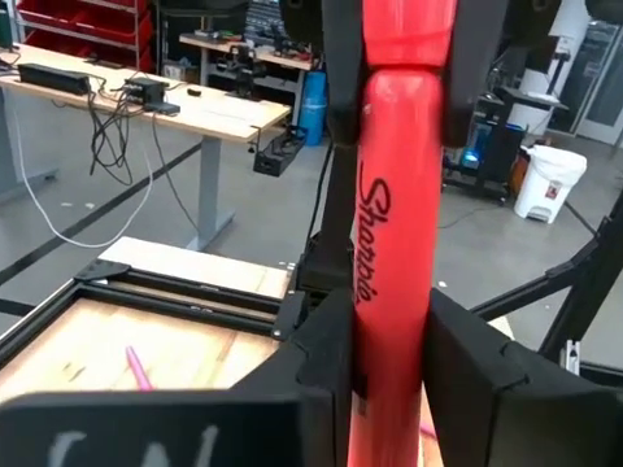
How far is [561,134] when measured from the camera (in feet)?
15.37

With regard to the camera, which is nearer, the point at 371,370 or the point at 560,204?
the point at 371,370

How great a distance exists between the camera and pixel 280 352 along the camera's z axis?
71 mm

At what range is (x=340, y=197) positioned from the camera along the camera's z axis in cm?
50.8

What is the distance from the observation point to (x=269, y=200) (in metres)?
3.05

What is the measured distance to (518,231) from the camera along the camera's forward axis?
3332 mm

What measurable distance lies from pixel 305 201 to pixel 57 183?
1601mm

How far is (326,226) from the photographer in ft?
1.76

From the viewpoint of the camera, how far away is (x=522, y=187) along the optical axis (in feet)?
11.73

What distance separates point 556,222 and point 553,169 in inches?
22.69

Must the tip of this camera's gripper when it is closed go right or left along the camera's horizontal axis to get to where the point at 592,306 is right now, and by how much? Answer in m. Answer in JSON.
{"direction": "right", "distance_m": 0.373}

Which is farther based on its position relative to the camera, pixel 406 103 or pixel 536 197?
pixel 536 197

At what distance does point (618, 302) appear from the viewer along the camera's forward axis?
2609mm

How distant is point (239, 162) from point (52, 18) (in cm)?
249.6

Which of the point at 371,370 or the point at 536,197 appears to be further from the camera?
the point at 536,197

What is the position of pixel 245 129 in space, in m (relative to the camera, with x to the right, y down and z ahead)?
(-0.275, -0.446, 1.833)

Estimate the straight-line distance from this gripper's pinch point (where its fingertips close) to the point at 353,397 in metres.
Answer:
0.03

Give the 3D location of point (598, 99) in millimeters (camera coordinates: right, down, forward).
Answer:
(3274, -1535, 4486)

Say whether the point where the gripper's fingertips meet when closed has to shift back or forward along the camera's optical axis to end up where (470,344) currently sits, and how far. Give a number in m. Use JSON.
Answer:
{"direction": "back", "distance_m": 0.038}

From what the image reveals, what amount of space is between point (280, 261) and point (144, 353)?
180.4cm

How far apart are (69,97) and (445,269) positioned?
216.9cm

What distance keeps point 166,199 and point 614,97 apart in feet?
15.92

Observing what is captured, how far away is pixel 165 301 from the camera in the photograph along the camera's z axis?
0.68 meters

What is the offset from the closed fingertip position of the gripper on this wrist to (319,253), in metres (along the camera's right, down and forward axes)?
(-0.008, 0.007, 0.454)

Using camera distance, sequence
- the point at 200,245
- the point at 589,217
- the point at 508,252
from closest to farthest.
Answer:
the point at 200,245 → the point at 508,252 → the point at 589,217

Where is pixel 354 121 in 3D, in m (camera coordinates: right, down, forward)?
(0.009, -0.023, 0.085)

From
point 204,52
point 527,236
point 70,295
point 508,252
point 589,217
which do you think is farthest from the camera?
point 204,52
